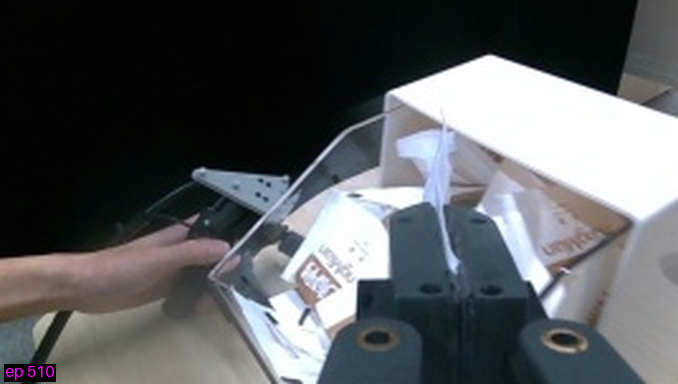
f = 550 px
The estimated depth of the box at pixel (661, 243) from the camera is 17.0 centimetres.
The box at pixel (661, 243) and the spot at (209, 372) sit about 39.1 centimetres from each other.
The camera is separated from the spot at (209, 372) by 46.8 centimetres.
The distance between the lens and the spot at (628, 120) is 20.6 centimetres.
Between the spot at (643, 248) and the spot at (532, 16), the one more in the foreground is the spot at (643, 248).
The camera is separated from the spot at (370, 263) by 23.1 centimetres.
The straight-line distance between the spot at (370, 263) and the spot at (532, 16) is 107.9 centimetres.
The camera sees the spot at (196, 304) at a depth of 54.2 centimetres.
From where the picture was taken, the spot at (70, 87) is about 77.7 centimetres away.
